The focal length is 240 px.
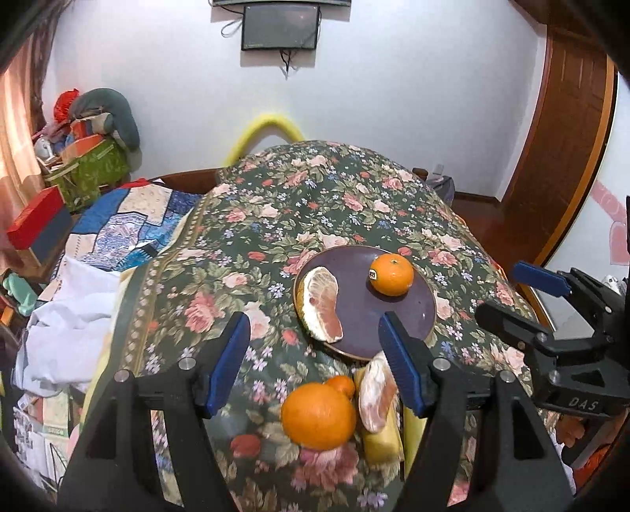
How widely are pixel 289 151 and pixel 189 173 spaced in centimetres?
44.5

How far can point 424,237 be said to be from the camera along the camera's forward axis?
0.456m

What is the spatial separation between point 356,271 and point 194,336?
24.2cm

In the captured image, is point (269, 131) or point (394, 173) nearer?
point (394, 173)

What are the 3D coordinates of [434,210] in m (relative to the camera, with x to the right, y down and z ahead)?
(0.303, -0.110, 0.559)

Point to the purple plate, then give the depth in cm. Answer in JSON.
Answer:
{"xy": [423, 310], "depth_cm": 30.6}

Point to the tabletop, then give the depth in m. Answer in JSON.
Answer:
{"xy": [315, 196], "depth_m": 0.513}

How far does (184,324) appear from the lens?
259 mm

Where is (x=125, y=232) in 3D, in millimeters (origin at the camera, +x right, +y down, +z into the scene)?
(-635, -72, 625)

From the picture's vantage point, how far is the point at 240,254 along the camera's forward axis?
36.2 cm

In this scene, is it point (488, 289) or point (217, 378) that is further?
point (488, 289)

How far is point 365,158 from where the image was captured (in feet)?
2.145

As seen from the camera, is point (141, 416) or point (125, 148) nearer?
point (141, 416)

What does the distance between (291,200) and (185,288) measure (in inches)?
11.20

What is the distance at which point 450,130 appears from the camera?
1.417 meters

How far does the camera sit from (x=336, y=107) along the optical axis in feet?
4.162

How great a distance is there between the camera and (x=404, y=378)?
7.7 centimetres

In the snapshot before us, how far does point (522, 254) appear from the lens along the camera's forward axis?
4.690ft

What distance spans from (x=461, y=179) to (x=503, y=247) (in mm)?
690
